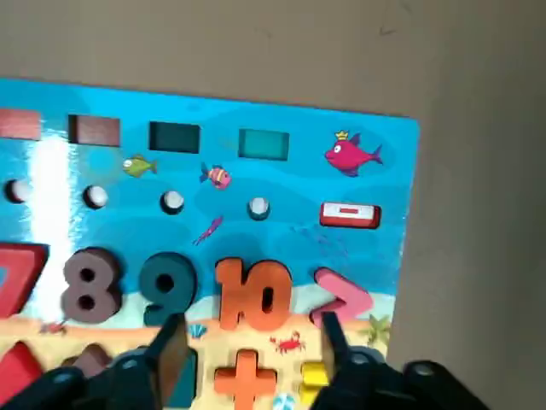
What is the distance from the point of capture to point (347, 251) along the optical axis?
0.182 metres

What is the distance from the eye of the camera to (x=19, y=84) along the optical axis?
0.516 ft

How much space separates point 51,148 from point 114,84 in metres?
0.045

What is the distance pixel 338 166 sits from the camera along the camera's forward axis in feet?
0.572

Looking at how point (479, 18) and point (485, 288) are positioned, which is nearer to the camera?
point (479, 18)

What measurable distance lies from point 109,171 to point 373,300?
6.08 inches

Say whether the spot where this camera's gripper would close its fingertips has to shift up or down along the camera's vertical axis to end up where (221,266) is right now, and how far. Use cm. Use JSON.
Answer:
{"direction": "up", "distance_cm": 2.3}

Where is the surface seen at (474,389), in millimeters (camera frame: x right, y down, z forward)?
(127, 116, 208)

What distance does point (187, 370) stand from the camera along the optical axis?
0.595 ft

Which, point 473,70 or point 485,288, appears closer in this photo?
point 473,70

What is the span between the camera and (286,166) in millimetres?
172

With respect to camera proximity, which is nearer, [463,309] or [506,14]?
[506,14]

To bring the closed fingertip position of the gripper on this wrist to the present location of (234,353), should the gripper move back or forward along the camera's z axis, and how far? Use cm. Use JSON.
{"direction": "forward", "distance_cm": 3.2}

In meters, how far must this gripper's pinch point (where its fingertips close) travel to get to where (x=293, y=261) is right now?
0.040

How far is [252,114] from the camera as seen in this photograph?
167mm

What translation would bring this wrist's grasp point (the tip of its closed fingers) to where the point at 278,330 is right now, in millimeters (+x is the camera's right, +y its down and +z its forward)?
(11, 15, 31)

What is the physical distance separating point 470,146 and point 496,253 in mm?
65

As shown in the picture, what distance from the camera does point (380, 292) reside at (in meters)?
0.187

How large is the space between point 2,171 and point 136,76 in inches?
3.20

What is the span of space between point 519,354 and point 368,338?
0.100 meters

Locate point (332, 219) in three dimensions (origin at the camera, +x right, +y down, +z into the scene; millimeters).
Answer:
(32, 7, 180)

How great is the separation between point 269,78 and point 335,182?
2.51 inches

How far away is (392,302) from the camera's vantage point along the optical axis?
0.189 m

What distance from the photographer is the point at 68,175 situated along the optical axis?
0.542 feet

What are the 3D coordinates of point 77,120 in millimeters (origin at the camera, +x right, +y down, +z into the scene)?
(-98, -42, 163)
